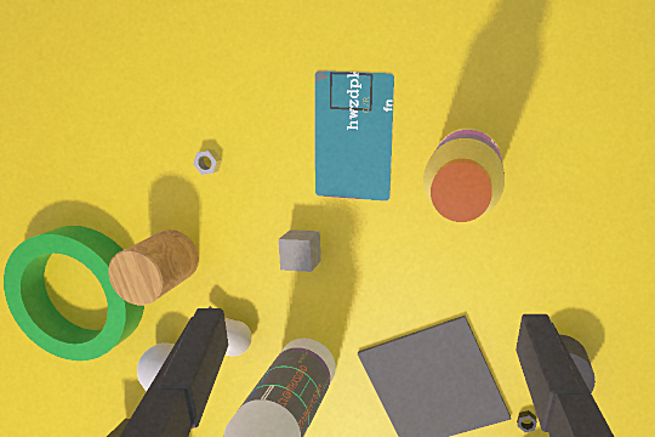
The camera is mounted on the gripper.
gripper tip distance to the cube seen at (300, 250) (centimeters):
25.2
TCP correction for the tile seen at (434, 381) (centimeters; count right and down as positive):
(4.0, 21.3)
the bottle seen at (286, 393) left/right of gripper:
left
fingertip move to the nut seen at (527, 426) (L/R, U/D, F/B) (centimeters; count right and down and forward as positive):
(10.8, 24.0, 17.9)
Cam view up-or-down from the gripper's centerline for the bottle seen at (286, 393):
down
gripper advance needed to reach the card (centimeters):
25.1
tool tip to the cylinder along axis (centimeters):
20.9
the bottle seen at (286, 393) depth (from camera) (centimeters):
34.6
